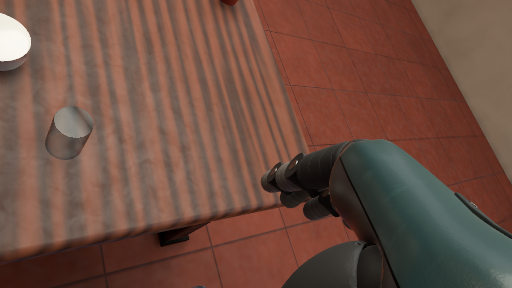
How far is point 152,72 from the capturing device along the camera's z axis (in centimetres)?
82.5

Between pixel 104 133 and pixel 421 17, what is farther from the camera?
pixel 421 17

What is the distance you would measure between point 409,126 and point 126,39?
2.877 m

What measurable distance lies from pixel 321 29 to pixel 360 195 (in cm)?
309.9

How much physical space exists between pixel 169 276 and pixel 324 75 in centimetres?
188.3

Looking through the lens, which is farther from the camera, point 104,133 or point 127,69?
point 127,69

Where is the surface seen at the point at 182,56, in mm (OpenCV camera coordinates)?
(-185, -221, 901)

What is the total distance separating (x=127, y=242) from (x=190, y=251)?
0.264 meters

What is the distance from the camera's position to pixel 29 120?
626 millimetres

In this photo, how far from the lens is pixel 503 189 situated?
380.8cm

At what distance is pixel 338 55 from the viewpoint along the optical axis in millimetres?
2981

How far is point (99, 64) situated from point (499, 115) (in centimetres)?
453.7

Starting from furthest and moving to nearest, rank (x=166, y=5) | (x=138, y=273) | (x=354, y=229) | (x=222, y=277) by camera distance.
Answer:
(x=222, y=277), (x=138, y=273), (x=166, y=5), (x=354, y=229)

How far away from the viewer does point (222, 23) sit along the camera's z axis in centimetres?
105.0

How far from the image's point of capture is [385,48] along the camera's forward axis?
11.852 ft

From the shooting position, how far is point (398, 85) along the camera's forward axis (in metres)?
3.410

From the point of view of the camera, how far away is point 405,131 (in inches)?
121.53

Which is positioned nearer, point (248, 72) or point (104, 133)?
point (104, 133)

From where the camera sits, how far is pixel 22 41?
638 millimetres

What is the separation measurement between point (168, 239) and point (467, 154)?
3.371 metres

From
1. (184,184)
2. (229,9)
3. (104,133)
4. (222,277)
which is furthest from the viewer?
(222,277)

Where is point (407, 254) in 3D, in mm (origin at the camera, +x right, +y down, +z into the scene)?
(35, 25, 82)

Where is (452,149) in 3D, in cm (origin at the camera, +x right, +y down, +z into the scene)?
(191.9, 5.4, 349.3)
